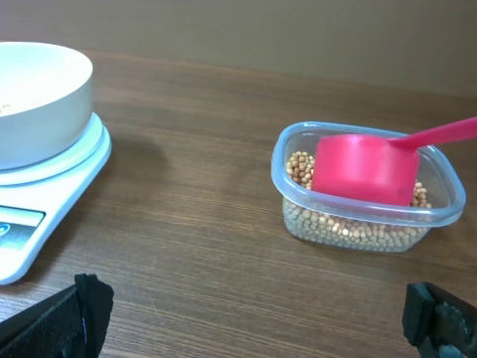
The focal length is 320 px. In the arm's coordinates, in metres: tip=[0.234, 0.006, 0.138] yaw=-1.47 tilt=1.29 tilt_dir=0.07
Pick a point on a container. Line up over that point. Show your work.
Container: pixel (371, 211)
Spot straight below the gripper: below the picture
Gap right in the picture ≈ 0.091 m
Gap up in the picture ≈ 0.118 m
Picture right, in the arm's axes = (cos(yaw), sin(yaw)) = (cos(-1.47), sin(-1.47)) = (0.101, -0.995)
Picture up, in the arm's axes = (-sin(yaw), cos(yaw)) = (0.995, 0.101)
Move = gap right * picture right + gap up * picture up = 0.091 * (0.101, -0.995) + 0.118 * (0.995, 0.101) = (0.127, -0.079) m
New position = tip + move = (0.234, 0.006) + (0.127, -0.079) = (0.361, -0.073) m
Distance to move = sqrt(0.127^2 + (-0.079)^2) = 0.150 m
Lined up already (within 0.02 m)? 0.150 >= 0.02, so no
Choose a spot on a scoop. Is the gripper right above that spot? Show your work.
Scoop: pixel (366, 170)
Spot straight below the gripper: below the picture
Gap right in the picture ≈ 0.087 m
Gap up in the picture ≈ 0.140 m
Picture right, in the arm's axes = (cos(yaw), sin(yaw)) = (cos(-1.47), sin(-1.47)) = (0.101, -0.995)
Picture up, in the arm's axes = (-sin(yaw), cos(yaw)) = (0.995, 0.101)
Move = gap right * picture right + gap up * picture up = 0.087 * (0.101, -0.995) + 0.140 * (0.995, 0.101) = (0.148, -0.072) m
New position = tip + move = (0.234, 0.006) + (0.148, -0.072) = (0.382, -0.066) m
Distance to move = sqrt(0.148^2 + (-0.072)^2) = 0.165 m
Lined up (within 0.02 m)? 0.165 >= 0.02, so no
